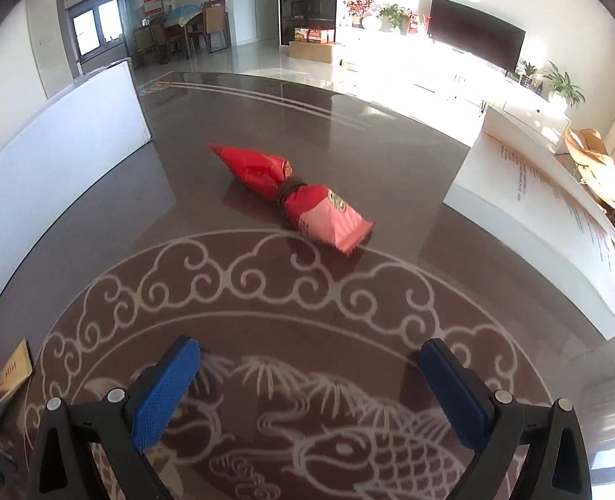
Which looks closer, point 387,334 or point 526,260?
point 387,334

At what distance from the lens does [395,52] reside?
1.808m

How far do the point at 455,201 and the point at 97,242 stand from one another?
0.862 ft

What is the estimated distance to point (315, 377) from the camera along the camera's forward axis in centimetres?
10.4

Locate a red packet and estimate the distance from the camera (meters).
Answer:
[292, 198], 0.140 meters

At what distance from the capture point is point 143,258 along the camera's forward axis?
0.461ft

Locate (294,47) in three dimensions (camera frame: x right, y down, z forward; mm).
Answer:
(-138, -2158, 2165)

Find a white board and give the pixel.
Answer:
(49, 155)

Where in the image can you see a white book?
(537,228)

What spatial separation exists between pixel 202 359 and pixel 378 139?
0.719 feet

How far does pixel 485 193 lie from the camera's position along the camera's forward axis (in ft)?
0.477

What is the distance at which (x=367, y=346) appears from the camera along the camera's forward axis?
0.112 meters

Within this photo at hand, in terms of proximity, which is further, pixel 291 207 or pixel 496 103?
pixel 496 103

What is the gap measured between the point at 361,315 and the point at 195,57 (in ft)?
14.448

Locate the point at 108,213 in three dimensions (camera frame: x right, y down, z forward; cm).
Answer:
(-16.2, -3.2, 16.7)

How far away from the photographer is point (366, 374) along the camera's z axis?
10.4cm

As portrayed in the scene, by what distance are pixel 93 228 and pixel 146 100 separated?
1.025 ft

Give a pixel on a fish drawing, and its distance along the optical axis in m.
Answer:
[347, 452], 0.084 m

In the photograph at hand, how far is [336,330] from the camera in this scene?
11.7cm

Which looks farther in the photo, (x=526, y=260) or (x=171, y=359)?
(x=526, y=260)

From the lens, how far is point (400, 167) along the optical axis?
19.2 cm
